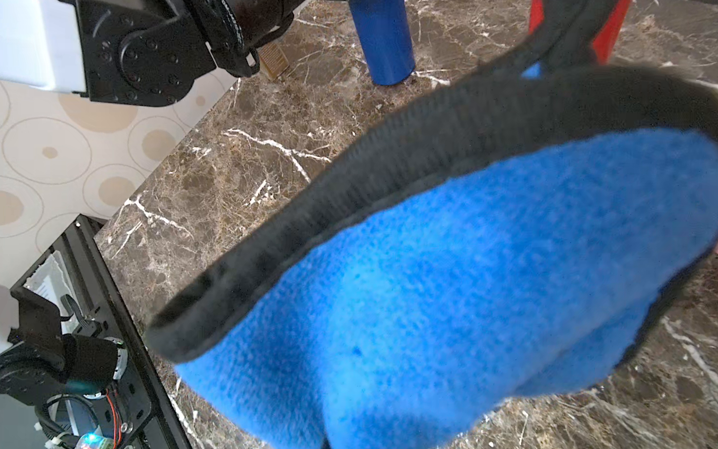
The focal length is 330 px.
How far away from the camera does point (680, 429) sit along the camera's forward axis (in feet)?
0.754

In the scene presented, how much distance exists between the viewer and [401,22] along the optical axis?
15.84 inches

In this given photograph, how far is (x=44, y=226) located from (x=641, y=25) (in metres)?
0.914

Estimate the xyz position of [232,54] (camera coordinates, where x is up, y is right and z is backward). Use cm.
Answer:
(11.8, -9.5, -25.4)

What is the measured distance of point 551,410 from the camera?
0.259m

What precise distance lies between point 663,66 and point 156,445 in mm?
674

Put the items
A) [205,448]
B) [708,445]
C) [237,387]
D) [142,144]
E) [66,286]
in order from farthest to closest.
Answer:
[142,144] → [66,286] → [205,448] → [708,445] → [237,387]

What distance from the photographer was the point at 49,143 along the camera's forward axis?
0.527 metres

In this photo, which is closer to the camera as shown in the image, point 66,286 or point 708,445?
point 708,445

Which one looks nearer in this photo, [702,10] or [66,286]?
[702,10]

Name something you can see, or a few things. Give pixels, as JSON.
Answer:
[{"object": "cloth", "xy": [450, 285]}]

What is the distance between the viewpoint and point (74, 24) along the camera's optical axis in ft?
0.635

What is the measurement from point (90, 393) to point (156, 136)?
0.426 m

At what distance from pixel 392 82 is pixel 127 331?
485 mm

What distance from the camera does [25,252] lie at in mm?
570

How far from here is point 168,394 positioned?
1.261ft

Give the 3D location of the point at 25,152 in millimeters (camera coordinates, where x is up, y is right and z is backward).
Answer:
(102, -515, -512)

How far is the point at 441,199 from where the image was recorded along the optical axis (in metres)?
0.061
